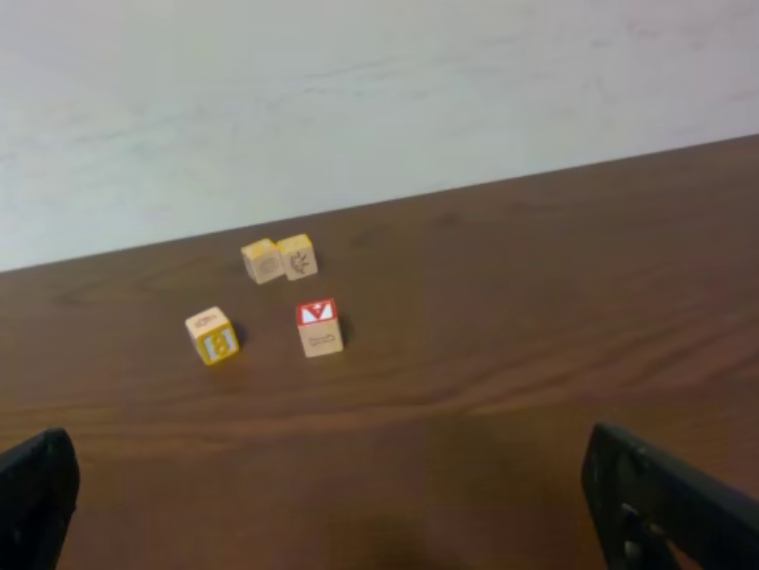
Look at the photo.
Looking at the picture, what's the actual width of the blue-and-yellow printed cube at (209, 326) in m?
0.03 m
